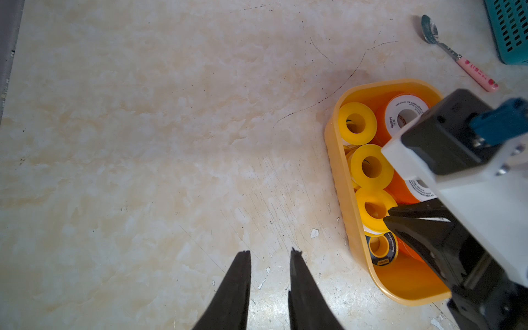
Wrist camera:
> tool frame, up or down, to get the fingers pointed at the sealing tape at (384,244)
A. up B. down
B.
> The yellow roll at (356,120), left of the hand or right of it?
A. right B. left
A.
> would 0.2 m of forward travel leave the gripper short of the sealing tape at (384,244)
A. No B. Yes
A.
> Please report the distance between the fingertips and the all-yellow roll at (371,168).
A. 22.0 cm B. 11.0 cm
A.
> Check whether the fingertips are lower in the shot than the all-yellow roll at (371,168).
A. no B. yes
B.
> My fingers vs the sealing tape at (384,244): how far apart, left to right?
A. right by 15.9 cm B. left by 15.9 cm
A.
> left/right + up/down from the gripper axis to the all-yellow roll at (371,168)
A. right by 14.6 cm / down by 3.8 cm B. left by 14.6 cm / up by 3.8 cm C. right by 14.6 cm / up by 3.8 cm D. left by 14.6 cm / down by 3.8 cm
A.
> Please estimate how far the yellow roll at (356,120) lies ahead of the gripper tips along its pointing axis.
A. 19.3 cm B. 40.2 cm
A.
